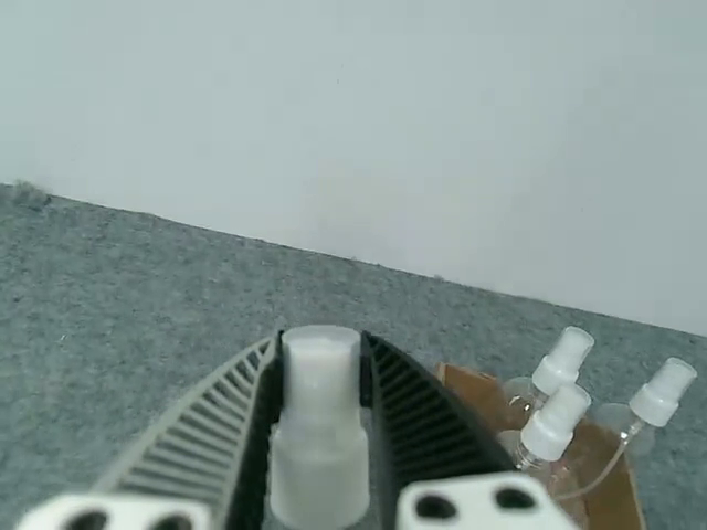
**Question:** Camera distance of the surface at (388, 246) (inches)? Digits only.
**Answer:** 19.2

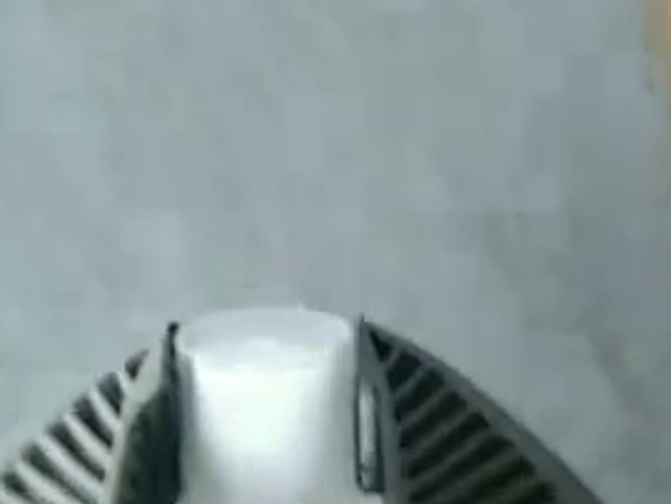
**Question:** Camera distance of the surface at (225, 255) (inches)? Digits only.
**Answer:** 15.0

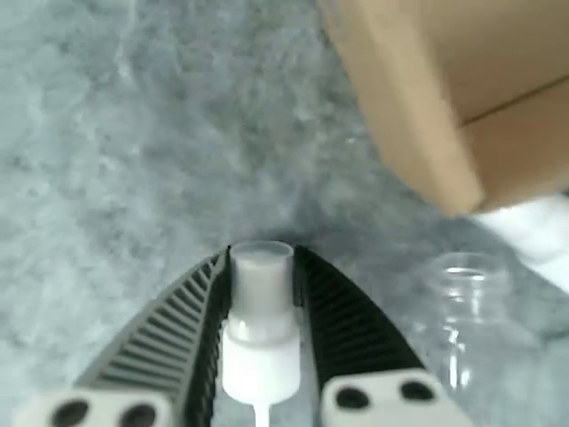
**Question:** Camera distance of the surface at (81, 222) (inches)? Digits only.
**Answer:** 4.8

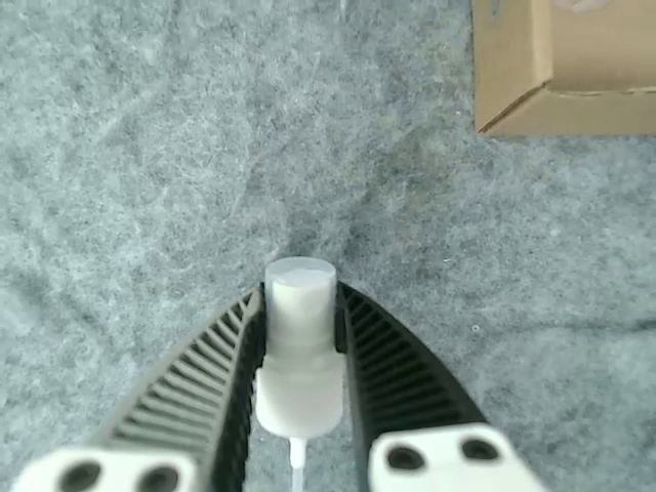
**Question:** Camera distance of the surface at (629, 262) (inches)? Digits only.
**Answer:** 6.6

